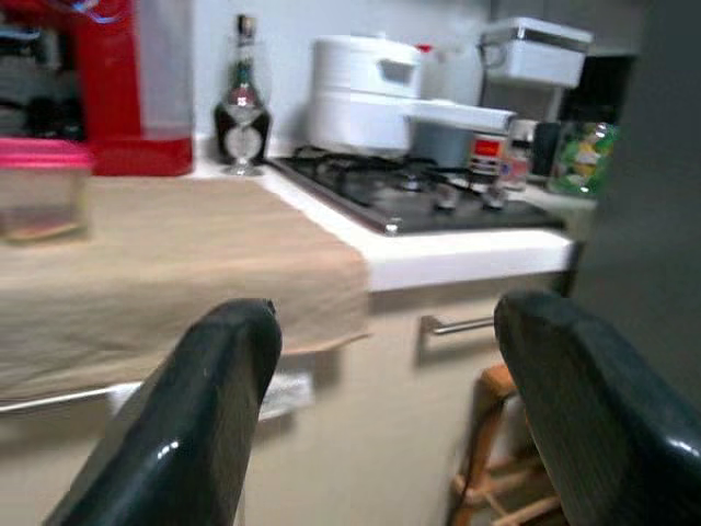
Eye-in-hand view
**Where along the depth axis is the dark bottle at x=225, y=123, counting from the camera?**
74.3 centimeters

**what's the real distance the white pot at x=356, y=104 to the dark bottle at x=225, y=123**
22.4 centimeters

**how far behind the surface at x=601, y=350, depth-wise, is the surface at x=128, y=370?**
25.2 centimeters

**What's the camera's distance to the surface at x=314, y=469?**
50.0 centimeters

